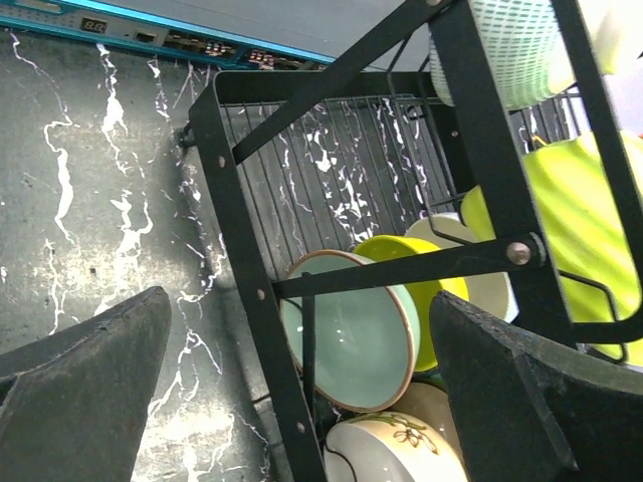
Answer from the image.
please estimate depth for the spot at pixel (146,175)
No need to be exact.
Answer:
32 centimetres
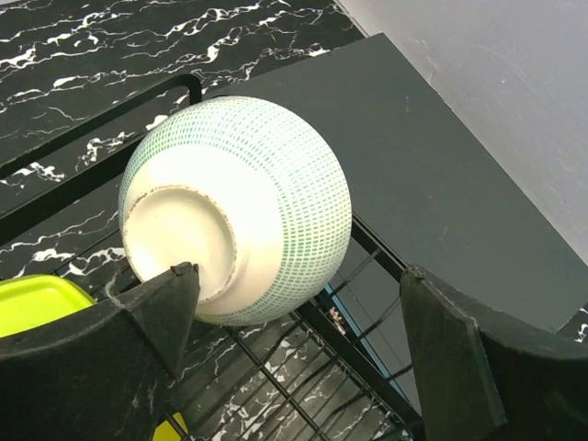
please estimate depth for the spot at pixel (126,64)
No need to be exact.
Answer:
53 centimetres
